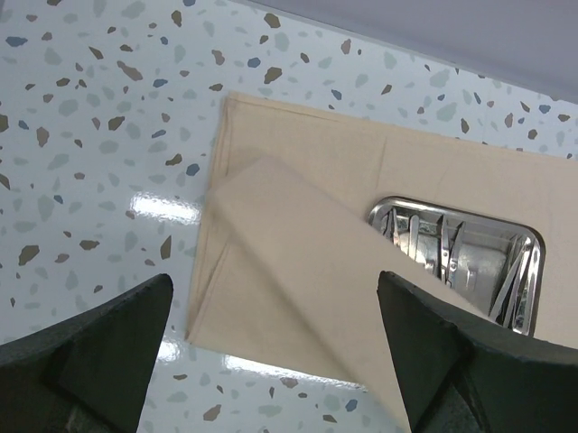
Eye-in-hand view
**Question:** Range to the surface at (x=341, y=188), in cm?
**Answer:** 41.8 centimetres

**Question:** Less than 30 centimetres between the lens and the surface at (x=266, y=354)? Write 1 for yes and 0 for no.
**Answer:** 0

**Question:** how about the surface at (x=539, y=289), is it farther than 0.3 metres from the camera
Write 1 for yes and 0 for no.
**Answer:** 1

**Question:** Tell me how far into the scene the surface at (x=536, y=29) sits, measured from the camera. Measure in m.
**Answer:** 0.388 metres

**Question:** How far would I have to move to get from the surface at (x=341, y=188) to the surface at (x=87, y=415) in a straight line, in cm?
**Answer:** 36.0 centimetres

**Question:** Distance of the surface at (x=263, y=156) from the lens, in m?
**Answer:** 0.405 metres

